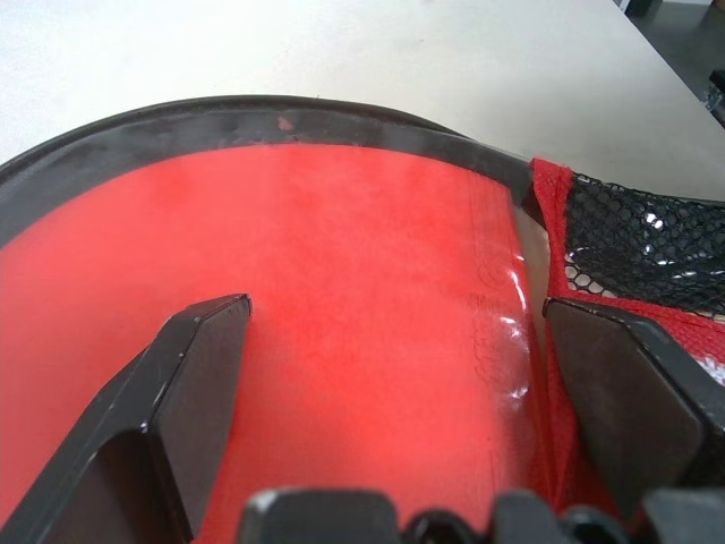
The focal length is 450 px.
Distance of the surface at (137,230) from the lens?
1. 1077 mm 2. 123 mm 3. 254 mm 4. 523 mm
2. 123 mm

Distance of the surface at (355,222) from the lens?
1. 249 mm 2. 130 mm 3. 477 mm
2. 130 mm

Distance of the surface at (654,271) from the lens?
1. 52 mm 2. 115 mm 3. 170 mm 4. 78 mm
2. 115 mm

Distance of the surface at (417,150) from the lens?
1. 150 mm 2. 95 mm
1. 150 mm

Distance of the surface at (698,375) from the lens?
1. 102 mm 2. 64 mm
2. 64 mm

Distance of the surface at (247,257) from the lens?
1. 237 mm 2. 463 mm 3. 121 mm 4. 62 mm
3. 121 mm

